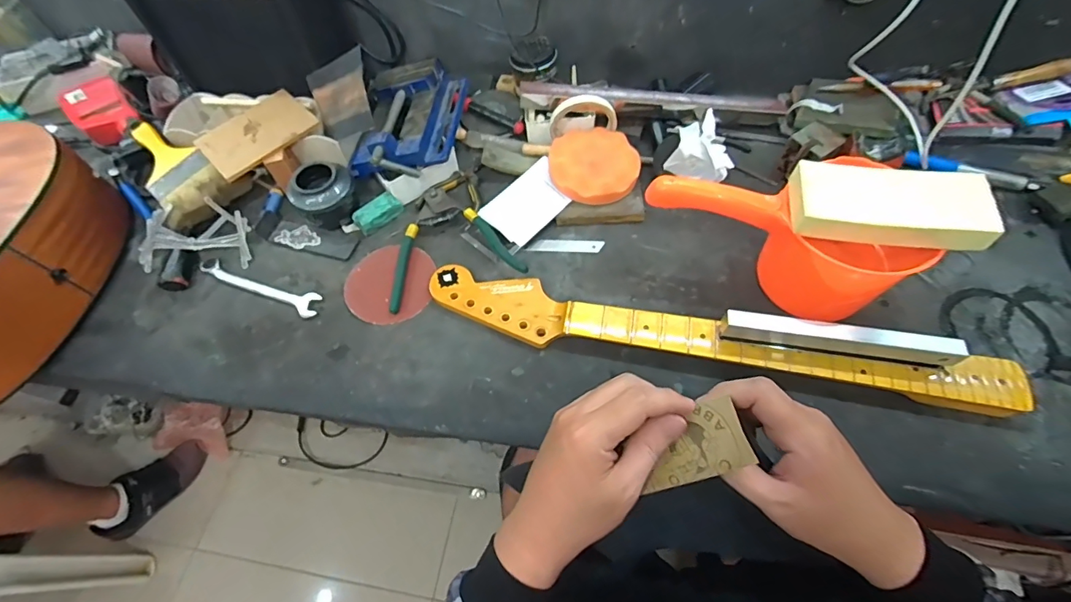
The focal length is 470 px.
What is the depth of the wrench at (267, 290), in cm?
61.8
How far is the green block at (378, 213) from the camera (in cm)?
65.9
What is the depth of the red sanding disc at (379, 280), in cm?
60.9
